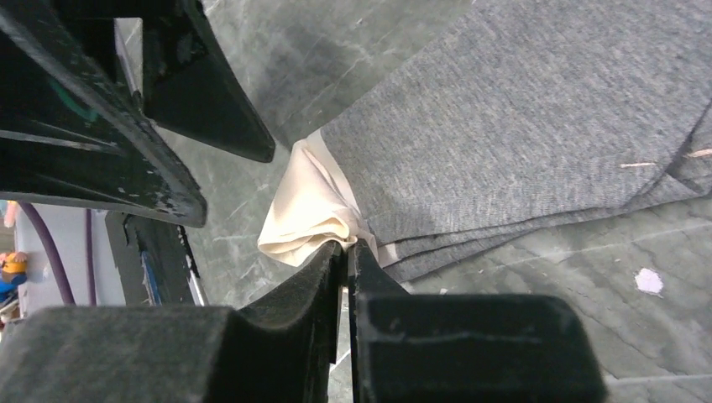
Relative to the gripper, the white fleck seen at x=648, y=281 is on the right.
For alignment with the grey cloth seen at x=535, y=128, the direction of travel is right.
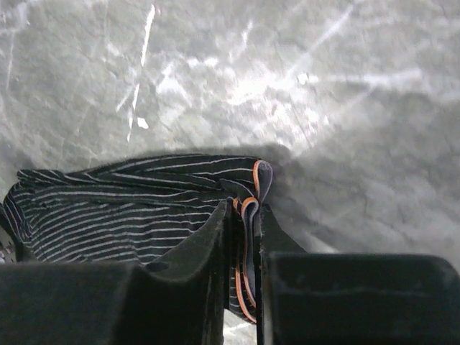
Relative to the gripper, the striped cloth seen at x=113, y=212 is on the left.
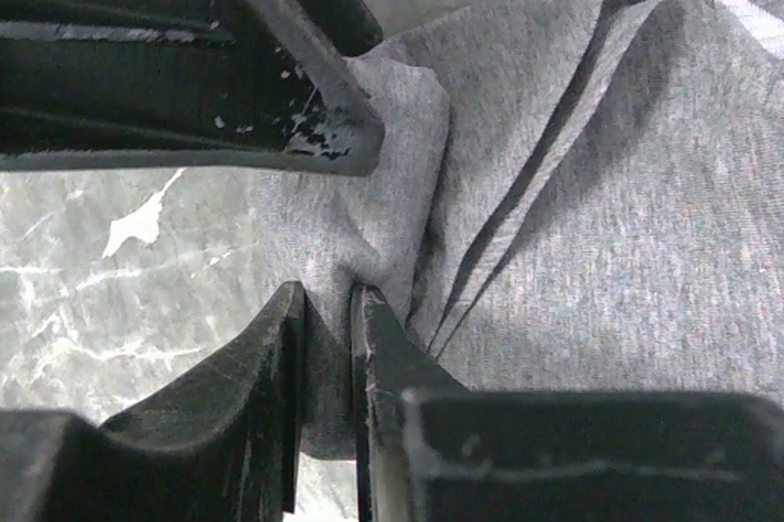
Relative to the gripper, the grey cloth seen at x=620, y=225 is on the right.
